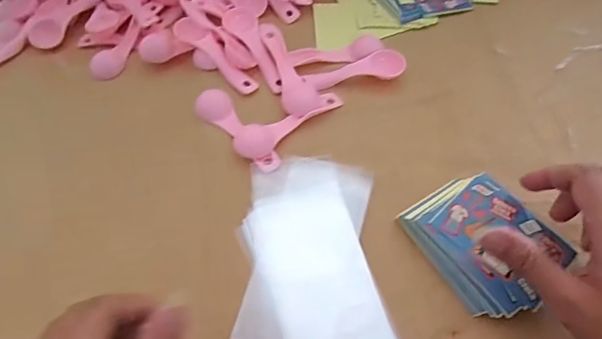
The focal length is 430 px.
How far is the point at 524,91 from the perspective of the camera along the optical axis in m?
0.415

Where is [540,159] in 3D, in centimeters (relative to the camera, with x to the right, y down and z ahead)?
(20.7, -0.9, 37.3)

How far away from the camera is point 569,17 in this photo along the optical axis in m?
0.467

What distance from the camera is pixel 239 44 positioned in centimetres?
44.3

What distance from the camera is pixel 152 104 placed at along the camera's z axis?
1.400ft

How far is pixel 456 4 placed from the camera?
483 mm

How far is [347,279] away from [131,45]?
1.139 feet

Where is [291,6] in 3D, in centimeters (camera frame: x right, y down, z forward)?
(-1.0, -18.3, 48.4)

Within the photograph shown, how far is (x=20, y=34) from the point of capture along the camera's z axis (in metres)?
0.488

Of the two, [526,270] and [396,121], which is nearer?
[526,270]

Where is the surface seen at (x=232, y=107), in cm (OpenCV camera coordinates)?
(-6.6, -6.0, 41.9)

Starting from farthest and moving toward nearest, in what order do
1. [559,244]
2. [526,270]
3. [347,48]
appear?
[347,48] > [559,244] > [526,270]

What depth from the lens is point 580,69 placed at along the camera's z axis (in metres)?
0.425

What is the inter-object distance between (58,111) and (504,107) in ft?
1.417

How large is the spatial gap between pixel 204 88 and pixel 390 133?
0.189m

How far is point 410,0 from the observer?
0.482 metres

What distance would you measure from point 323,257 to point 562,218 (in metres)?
0.178

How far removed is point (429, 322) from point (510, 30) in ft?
1.078

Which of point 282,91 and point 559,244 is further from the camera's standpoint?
point 282,91

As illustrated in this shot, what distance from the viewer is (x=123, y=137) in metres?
0.412

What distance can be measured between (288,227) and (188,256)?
86mm

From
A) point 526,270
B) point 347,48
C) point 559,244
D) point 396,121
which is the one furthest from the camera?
point 347,48

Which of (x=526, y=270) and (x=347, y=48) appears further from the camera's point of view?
(x=347, y=48)
